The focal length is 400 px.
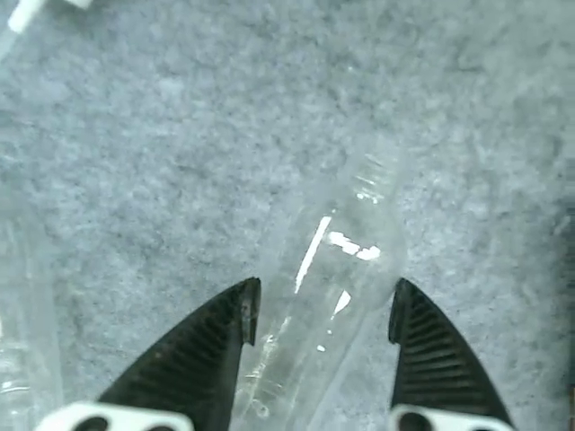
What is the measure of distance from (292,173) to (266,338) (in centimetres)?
6.8

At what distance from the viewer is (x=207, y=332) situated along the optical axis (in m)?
0.099

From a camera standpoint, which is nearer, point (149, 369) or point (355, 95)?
point (149, 369)

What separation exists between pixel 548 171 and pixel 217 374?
0.401ft

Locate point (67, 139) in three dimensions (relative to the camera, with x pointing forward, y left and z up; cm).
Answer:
(13.6, 7.7, 2.6)

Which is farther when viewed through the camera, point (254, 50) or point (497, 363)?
point (497, 363)

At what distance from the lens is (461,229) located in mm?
144

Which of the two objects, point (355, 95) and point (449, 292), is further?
point (449, 292)

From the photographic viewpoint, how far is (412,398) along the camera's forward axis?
0.085m

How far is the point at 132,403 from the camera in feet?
0.244

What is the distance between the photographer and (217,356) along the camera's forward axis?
94 mm

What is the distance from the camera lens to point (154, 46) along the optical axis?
0.125 metres

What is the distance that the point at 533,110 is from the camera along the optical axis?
0.129 meters

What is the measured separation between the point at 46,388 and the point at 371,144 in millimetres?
169

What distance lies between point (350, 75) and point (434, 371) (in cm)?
8.8

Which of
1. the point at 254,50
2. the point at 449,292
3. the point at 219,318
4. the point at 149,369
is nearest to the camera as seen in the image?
the point at 149,369

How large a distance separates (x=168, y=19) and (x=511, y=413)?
0.200 metres

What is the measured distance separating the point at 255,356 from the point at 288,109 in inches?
3.89

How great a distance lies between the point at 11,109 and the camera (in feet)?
0.436

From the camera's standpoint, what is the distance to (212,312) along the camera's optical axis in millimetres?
105

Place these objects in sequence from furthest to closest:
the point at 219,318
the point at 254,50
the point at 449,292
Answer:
the point at 449,292 → the point at 254,50 → the point at 219,318

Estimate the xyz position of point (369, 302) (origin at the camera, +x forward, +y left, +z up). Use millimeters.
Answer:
(155, -27, -33)

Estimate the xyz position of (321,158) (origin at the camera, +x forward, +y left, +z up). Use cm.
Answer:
(13.6, -0.8, 1.9)
